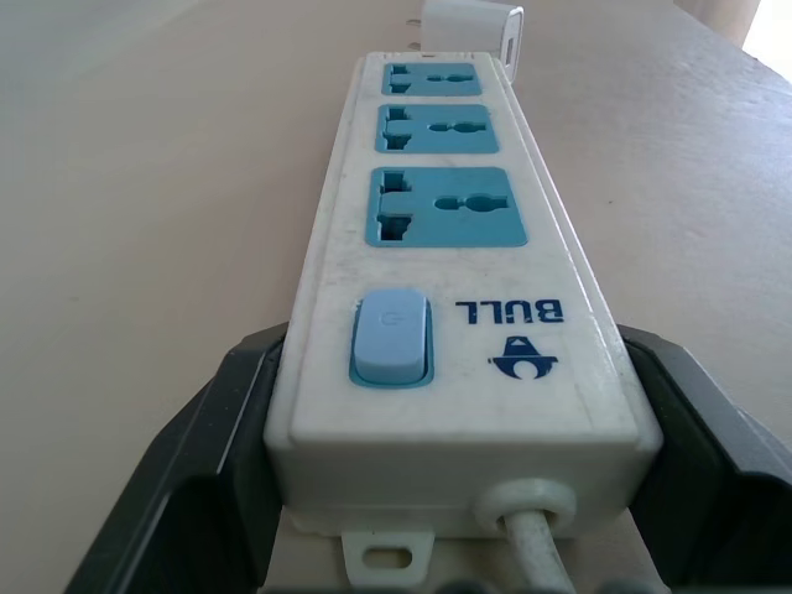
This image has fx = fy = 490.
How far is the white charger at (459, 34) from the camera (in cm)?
23.5
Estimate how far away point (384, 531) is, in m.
0.082
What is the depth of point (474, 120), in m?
0.139
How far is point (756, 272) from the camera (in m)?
0.138
